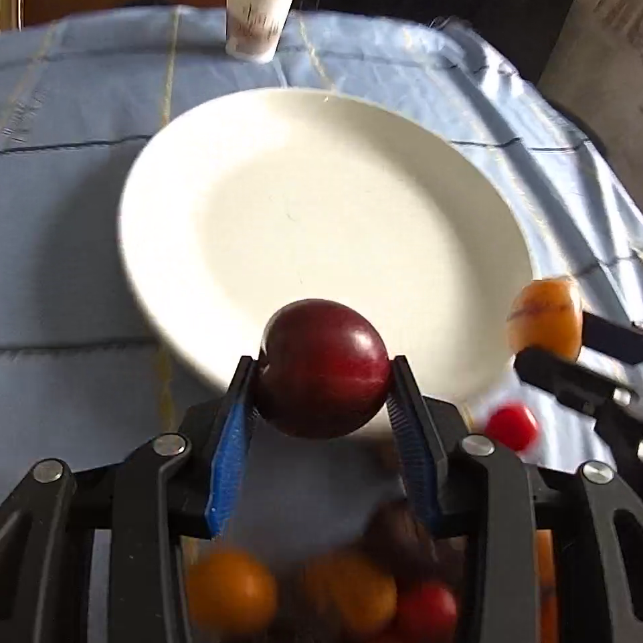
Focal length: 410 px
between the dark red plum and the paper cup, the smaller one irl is the dark red plum.
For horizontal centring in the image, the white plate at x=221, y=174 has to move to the right.
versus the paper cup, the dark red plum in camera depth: closer
